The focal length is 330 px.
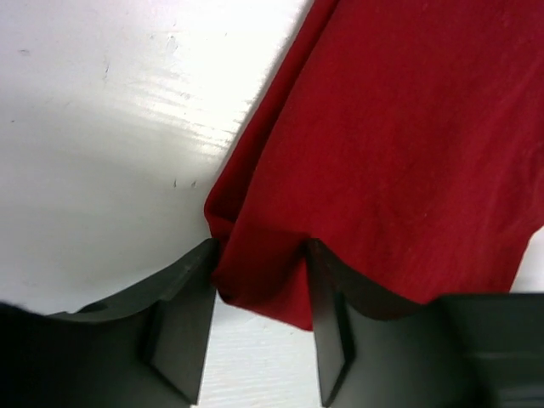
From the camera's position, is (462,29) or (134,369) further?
(462,29)

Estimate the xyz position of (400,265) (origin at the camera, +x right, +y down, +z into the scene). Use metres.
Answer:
(0.073, 0.032, 0.188)

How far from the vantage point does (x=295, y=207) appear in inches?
5.92

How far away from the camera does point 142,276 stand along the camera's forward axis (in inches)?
5.55

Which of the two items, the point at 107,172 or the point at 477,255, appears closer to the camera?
the point at 107,172

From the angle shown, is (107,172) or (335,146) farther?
(335,146)

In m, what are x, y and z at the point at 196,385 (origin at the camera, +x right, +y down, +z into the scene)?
(-0.025, 0.059, 0.112)

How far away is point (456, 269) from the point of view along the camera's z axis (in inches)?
8.29

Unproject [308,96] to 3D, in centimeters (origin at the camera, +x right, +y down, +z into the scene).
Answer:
(1.5, -4.7, 13.9)

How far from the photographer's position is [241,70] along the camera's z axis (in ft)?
0.430

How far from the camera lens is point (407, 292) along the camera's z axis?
0.643 ft

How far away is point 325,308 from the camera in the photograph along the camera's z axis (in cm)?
9.2

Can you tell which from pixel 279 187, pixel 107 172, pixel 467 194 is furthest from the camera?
pixel 467 194

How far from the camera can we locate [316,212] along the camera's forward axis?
158mm

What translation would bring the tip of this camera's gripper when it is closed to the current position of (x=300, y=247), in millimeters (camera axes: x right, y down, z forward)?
(20, 2, 10)

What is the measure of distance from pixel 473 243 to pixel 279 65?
16.7 cm

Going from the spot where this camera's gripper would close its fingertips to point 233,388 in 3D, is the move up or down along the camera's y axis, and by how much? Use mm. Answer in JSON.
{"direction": "down", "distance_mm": 80}

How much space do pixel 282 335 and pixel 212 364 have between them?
0.039 metres

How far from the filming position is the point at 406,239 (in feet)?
0.608

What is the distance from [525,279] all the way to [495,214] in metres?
0.088

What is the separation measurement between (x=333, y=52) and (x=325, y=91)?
0.016m

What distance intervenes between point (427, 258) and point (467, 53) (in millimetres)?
112

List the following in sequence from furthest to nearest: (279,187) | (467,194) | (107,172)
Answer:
(467,194)
(279,187)
(107,172)

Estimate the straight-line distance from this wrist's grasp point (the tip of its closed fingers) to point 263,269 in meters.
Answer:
0.011

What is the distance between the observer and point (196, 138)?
0.132 m

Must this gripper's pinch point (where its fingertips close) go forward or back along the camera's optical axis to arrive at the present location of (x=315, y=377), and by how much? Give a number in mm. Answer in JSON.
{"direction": "forward", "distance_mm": 53}
